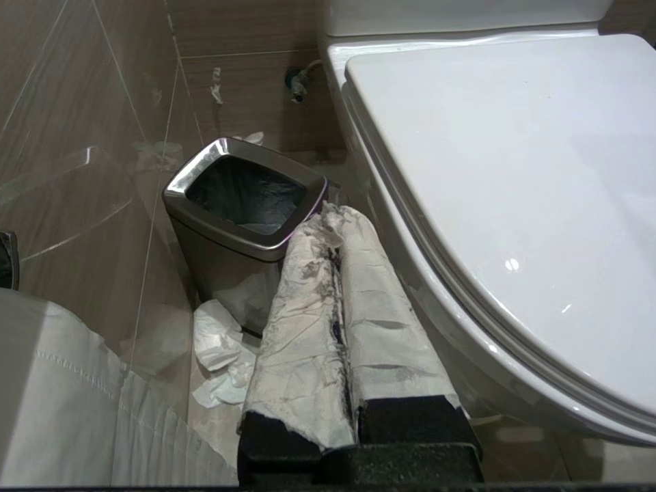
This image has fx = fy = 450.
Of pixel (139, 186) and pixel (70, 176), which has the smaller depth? pixel (70, 176)
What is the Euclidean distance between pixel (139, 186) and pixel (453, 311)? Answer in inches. 18
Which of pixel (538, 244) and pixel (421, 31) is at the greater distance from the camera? pixel (421, 31)
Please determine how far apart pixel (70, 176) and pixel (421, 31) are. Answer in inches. 21
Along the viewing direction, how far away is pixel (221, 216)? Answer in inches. 32
